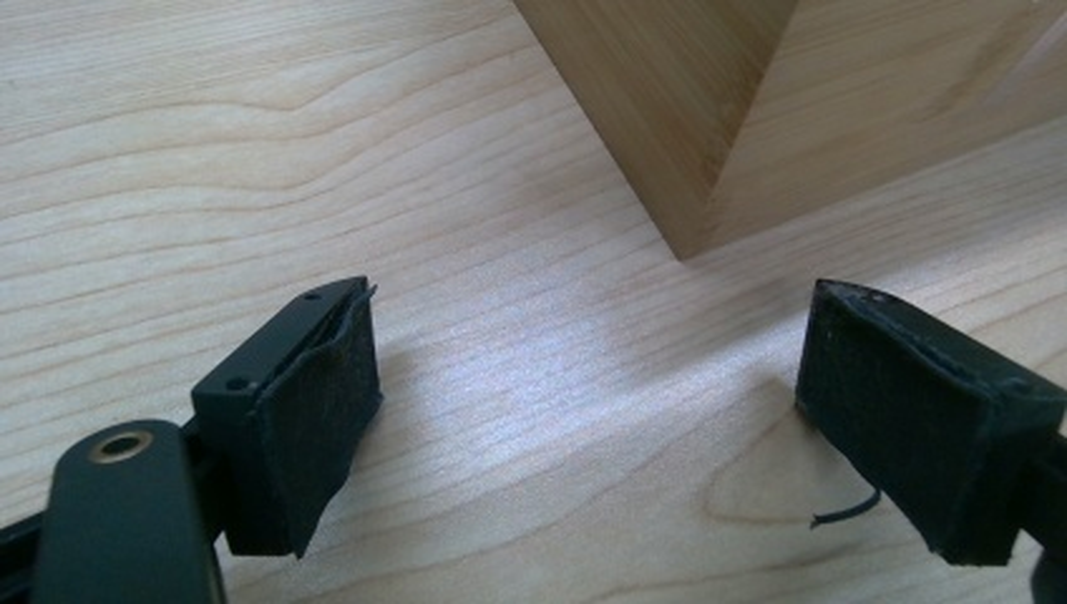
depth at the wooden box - 3.2 inches
